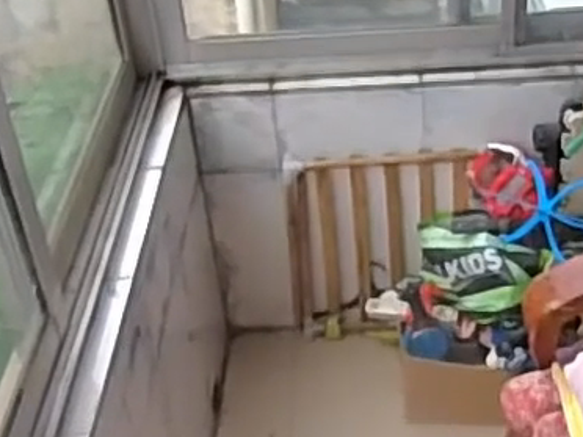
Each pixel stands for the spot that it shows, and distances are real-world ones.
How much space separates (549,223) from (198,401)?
29.78 inches

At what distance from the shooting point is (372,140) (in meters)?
1.946

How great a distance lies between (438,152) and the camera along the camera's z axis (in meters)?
1.947

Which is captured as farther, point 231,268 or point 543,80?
point 231,268

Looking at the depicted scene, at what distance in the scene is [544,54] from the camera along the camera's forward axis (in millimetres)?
1826

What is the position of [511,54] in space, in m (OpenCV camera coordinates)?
(0.428, -0.320, 1.832)

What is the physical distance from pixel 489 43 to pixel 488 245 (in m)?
0.395

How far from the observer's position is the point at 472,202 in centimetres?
195.3

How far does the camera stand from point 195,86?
1.898m

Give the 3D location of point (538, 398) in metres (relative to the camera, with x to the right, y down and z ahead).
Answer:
(0.401, 0.293, 1.541)

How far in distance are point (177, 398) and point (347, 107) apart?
653 millimetres

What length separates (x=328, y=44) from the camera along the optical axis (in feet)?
6.146

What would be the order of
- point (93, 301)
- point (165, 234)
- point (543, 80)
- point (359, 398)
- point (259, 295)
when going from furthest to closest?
point (259, 295), point (359, 398), point (543, 80), point (165, 234), point (93, 301)

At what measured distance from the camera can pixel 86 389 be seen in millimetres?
1258

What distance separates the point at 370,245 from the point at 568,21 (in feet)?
2.089

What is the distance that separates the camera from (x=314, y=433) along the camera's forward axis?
6.496 ft

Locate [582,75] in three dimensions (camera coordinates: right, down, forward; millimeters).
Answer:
(561, -275, 1813)

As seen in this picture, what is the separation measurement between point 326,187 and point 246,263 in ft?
1.084

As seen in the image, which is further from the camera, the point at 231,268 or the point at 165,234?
the point at 231,268

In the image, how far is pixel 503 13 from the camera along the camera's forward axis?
180.1 cm

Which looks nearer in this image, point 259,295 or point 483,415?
point 483,415

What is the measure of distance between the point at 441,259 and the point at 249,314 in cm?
53.3

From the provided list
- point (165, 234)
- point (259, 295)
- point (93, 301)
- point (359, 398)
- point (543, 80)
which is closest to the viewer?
point (93, 301)
